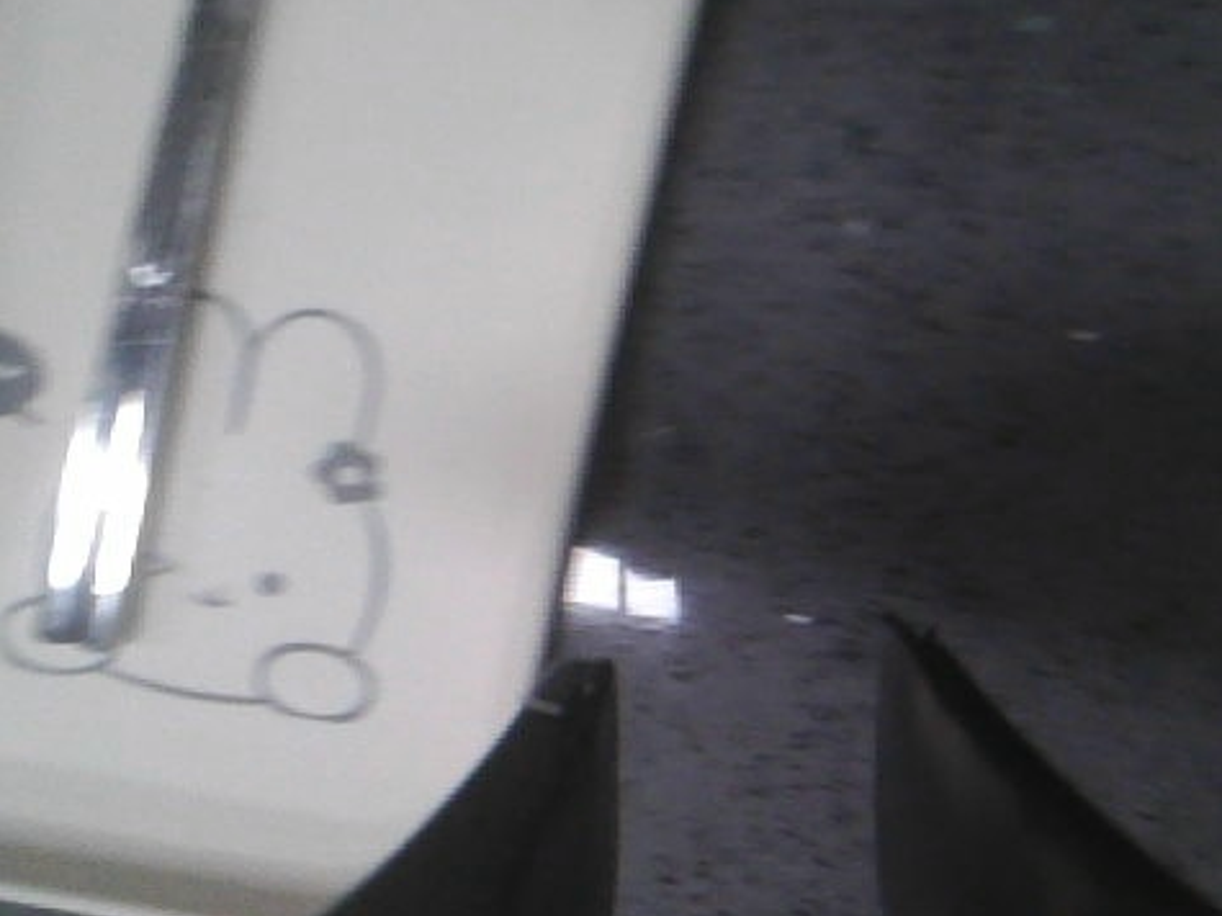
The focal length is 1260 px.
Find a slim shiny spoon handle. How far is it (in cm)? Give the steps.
Pixel: (106, 482)
Opposite edges: (134, 218), (209, 235)
Size in pixels = √((209 − 134)² + (235 − 218)²) = 77 px
True size ≈ 1.3 cm
Depth = focal length × true size ÷ size in pixels = 1260 × 1.3 ÷ 77 = 21.3 cm
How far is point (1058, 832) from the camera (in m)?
0.081
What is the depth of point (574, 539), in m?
0.225
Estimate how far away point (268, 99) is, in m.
0.217
